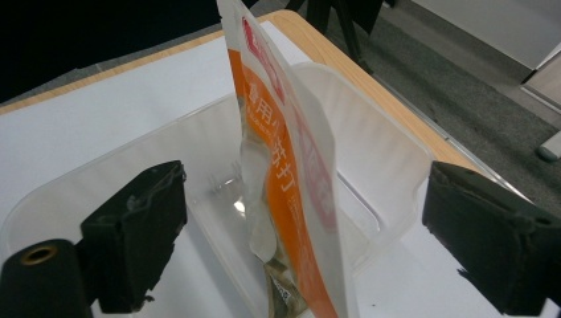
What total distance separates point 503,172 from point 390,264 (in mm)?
1077

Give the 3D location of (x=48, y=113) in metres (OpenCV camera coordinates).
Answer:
(-0.256, -0.050, 0.316)

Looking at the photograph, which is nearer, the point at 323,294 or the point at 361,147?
the point at 323,294

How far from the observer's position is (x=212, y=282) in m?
0.225

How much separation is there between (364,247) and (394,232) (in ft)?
0.127

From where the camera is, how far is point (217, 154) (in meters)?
0.239

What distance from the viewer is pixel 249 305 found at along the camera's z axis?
21.5 cm

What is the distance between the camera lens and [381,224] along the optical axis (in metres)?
0.253

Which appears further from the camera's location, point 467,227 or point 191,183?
point 191,183

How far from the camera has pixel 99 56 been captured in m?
1.041

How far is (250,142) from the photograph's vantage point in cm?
19.1

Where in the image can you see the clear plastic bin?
[369, 159]

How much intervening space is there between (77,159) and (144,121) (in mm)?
75

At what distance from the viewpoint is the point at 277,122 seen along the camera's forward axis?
151 mm

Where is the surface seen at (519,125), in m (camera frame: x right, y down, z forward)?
(0.971, -0.135, 1.157)

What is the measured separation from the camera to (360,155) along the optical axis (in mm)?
245

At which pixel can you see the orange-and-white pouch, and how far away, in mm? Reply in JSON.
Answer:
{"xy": [285, 164], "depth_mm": 140}

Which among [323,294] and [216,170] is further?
[216,170]

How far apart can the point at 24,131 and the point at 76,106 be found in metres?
0.054
